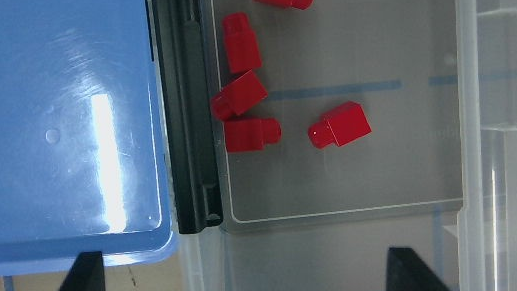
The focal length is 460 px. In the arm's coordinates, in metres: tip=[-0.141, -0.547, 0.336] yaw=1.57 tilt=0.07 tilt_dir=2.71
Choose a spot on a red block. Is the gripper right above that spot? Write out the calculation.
Red block: pixel (342, 125)
Going straight down, the gripper lands at: (219, 160)
Gap right in the image: about 0.130 m
Gap up in the image: about 0.006 m
Image right, in the arm's axes = (cos(yaw), sin(yaw)) = (cos(1.57), sin(1.57)) = (0.001, 1.000)
Image up, in the arm's axes = (-sin(yaw), cos(yaw)) = (-1.000, 0.001)
Move = gap right * image right + gap up * image up = 0.130 * (0.001, 1.000) + 0.006 * (-1.000, 0.001) = (-0.006, 0.130) m
Goal = tip + move = (-0.141, -0.547) + (-0.006, 0.130) = (-0.147, -0.417) m
Distance to move = sqrt((-0.006)^2 + 0.130^2) = 0.130 m
Lined up (within 0.02 m)? 0.130 >= 0.02, so no
